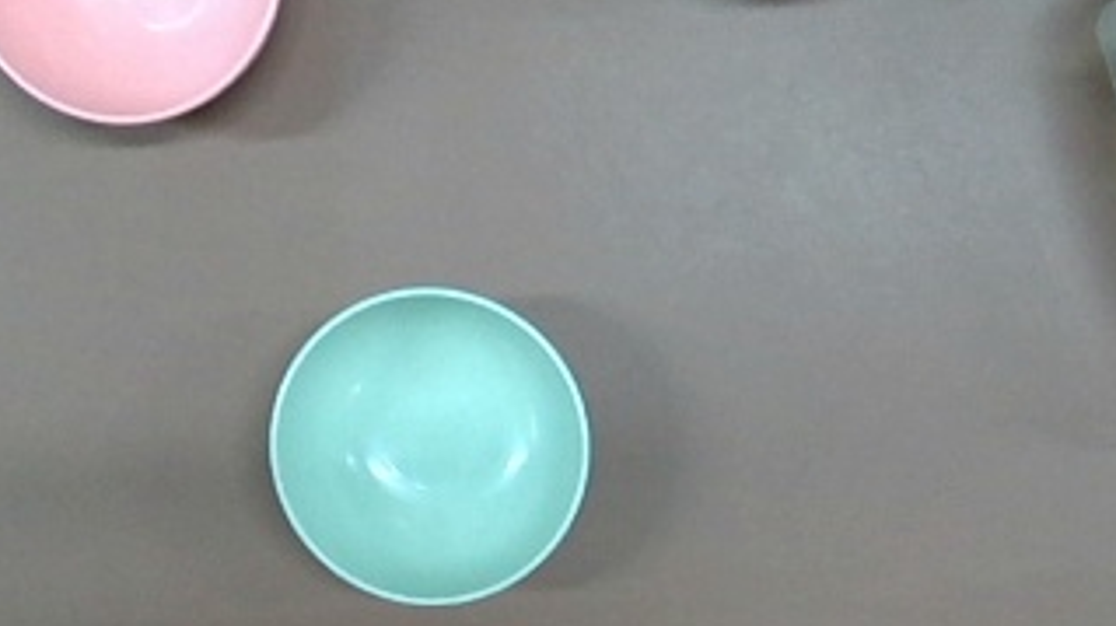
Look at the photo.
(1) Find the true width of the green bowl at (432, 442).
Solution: 0.139 m
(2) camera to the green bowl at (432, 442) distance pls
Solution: 0.609 m
